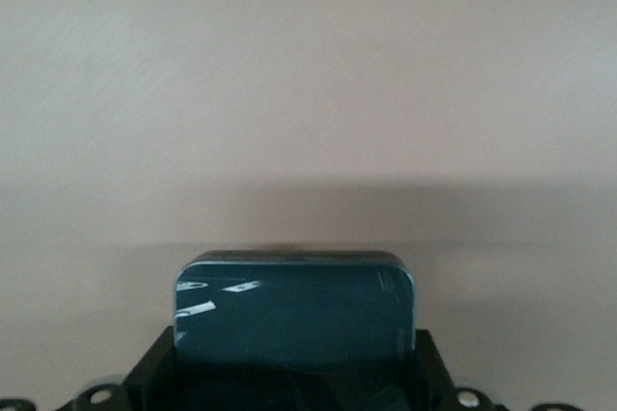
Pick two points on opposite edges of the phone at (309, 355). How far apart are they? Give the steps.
True size ≈ 7.2 cm
Endpoints: (176, 355), (412, 355)
Size in pixels = 412 - 176 = 236 px
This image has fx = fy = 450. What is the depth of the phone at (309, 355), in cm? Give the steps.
Distance = focal length · true size / size in pixels = 450 · 7.2 / 236 = 13.7 cm
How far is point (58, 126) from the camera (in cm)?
18.2
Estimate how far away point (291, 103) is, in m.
0.19
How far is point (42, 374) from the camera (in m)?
0.19
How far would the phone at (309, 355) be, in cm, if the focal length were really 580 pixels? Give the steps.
Distance = focal length · true size / size in pixels = 580 · 7.2 / 236 = 17.7 cm
